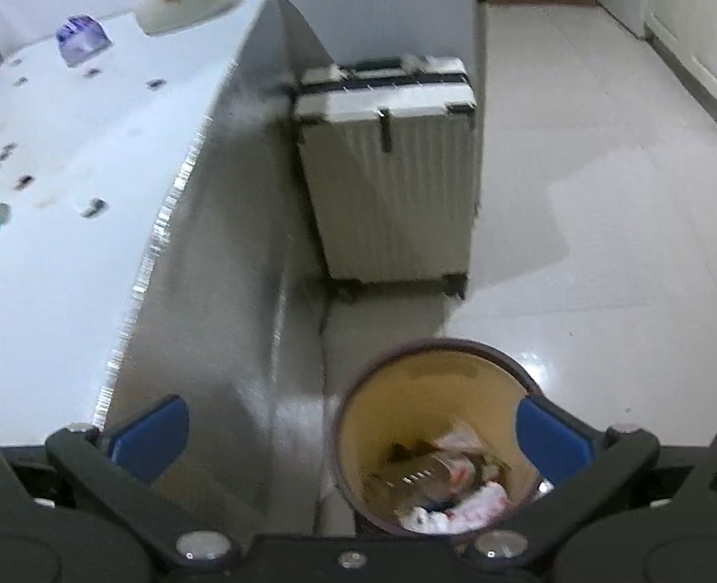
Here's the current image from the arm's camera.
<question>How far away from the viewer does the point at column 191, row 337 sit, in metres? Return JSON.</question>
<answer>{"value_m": 0.473}</answer>
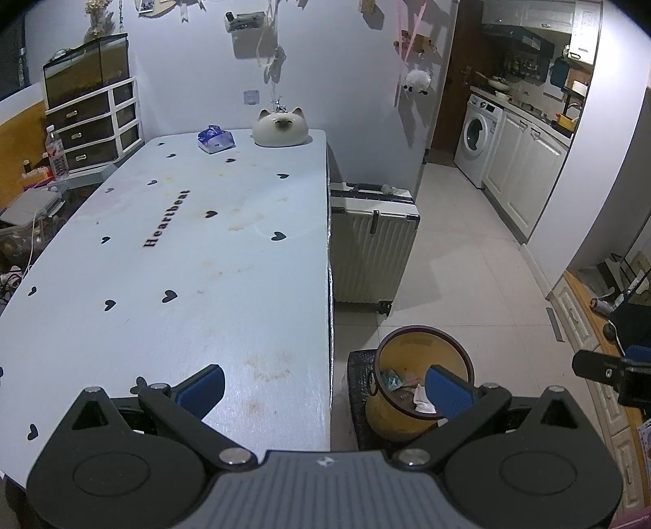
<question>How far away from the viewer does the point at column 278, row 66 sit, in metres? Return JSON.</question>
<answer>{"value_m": 0.817}</answer>
